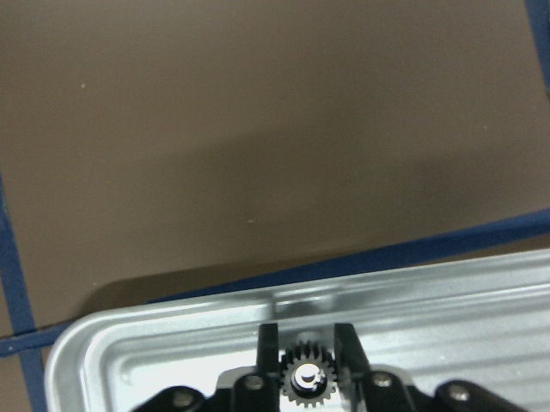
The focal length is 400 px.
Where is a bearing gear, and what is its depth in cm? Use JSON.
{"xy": [308, 378], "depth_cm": 15.1}
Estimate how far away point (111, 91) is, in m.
0.173
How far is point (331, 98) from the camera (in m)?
0.170
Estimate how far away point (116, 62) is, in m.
0.173
